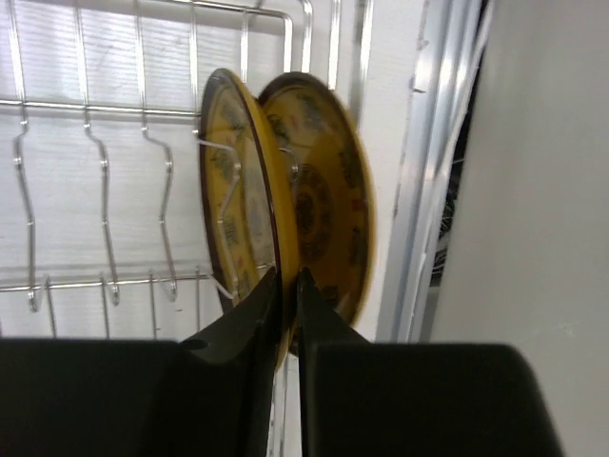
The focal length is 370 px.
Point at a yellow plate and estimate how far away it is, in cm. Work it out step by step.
Pixel: (309, 121)
Edges: (297, 72), (359, 311)
Size in the image = √((359 - 297)² + (311 - 72)²) = 247 px
Actual size ≈ 11.2 cm
Depth = focal length × actual size / size in the image = 370 × 11.2 / 247 = 16.8 cm
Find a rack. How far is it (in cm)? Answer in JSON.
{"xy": [39, 289], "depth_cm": 25.2}
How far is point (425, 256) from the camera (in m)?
0.388
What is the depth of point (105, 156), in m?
0.240
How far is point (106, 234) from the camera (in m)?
0.254
